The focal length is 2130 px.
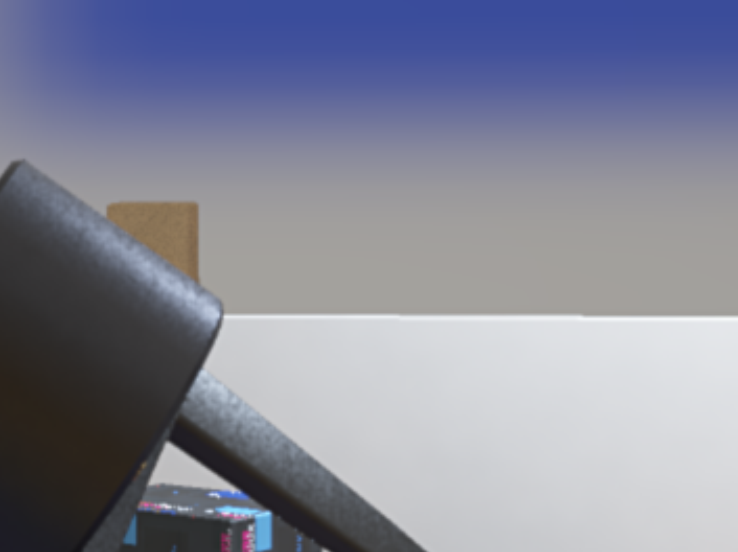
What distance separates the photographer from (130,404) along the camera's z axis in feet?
1.098

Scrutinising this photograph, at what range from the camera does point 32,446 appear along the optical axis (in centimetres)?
32.9

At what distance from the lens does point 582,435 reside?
137.9 cm

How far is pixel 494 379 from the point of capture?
1381 millimetres

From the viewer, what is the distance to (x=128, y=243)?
357 millimetres
